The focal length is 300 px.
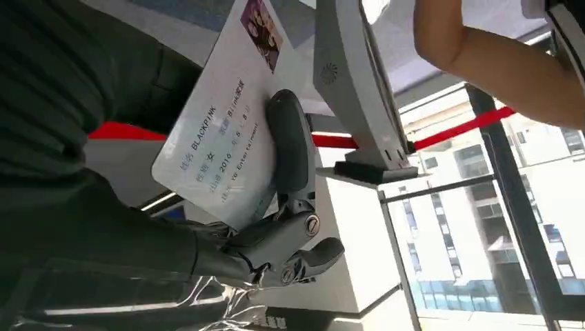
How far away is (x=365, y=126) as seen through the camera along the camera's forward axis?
3.806ft

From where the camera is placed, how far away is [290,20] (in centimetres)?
164.8

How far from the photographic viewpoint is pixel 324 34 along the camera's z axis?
1.29 metres
